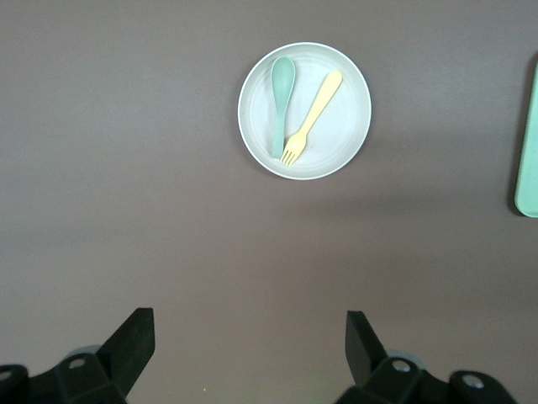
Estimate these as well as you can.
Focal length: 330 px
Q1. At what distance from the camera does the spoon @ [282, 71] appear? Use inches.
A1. Close to 18.9 in.

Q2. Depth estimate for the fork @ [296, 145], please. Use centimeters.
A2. About 51.0 cm from the camera.

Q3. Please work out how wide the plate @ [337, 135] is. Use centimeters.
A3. The plate @ [337, 135]: about 20.2 cm.

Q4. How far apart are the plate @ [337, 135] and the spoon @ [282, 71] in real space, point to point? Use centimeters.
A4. That's roughly 12.7 cm.

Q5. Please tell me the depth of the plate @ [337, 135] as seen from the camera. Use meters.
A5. Approximately 0.512 m.

